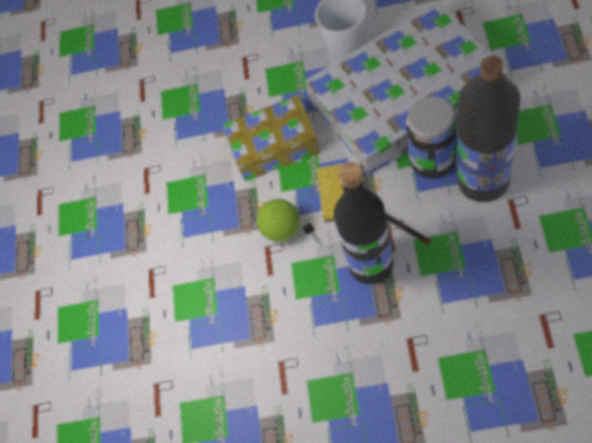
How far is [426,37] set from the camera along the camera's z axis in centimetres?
143.1

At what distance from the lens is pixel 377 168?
138.4 centimetres

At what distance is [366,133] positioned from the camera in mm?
1362

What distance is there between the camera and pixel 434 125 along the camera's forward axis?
1250 millimetres

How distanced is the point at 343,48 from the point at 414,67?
13.9 cm

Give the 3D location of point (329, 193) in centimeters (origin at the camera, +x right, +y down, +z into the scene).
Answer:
(5.8, -4.8, 136.0)

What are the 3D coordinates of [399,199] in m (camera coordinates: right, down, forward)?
(0.178, -0.037, 1.358)

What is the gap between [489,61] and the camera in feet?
3.539

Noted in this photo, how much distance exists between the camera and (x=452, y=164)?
4.422 feet

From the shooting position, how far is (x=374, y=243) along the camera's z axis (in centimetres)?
116.5

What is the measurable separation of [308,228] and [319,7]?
0.408 m

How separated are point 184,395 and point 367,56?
0.677m

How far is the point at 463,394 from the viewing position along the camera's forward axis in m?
1.187

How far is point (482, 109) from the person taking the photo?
1114mm

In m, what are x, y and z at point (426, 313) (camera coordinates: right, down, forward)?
(0.210, 0.147, 1.257)
